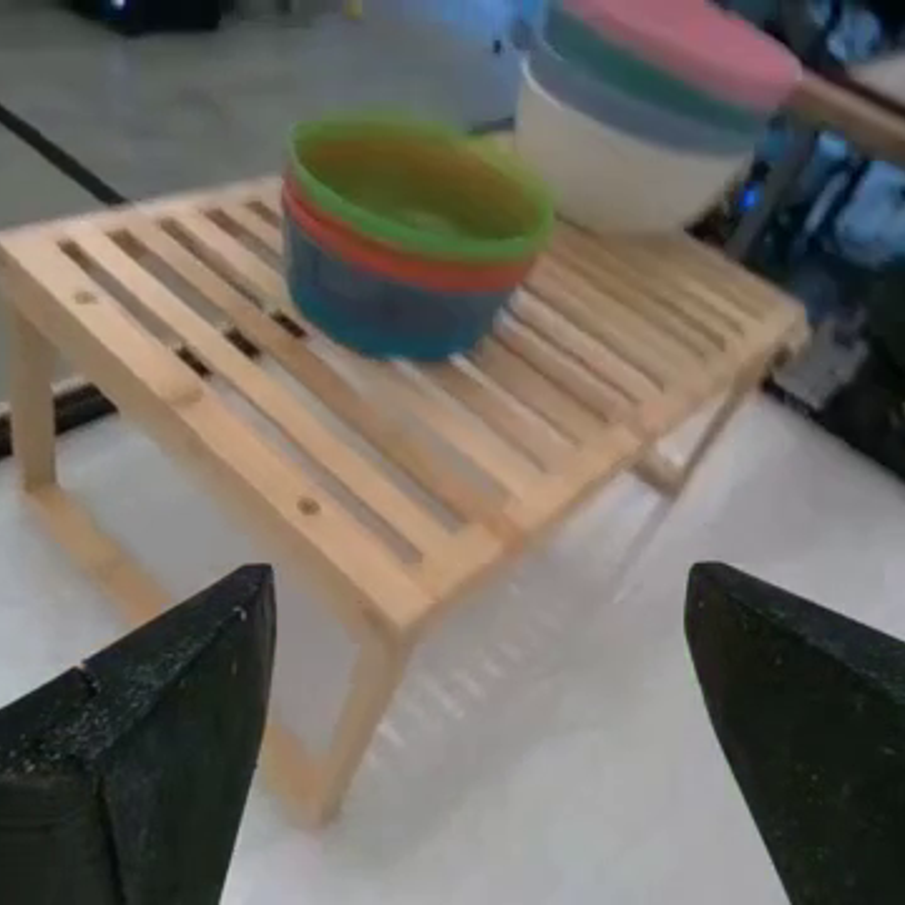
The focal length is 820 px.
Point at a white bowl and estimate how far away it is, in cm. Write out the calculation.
Position in the image: (634, 187)
Opposite edges: (516, 132), (712, 205)
Apparent size = sqrt((712 - 516)^2 + (205 - 132)^2) = 209 px
Physical size: about 12.6 cm
Depth = focal length * physical size / apparent size = 820 * 12.6 / 209 = 49.4 cm
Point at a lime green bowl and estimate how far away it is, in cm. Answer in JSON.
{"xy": [393, 174], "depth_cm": 39.0}
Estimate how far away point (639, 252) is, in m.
0.523
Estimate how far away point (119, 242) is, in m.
0.385
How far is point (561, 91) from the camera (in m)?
0.451
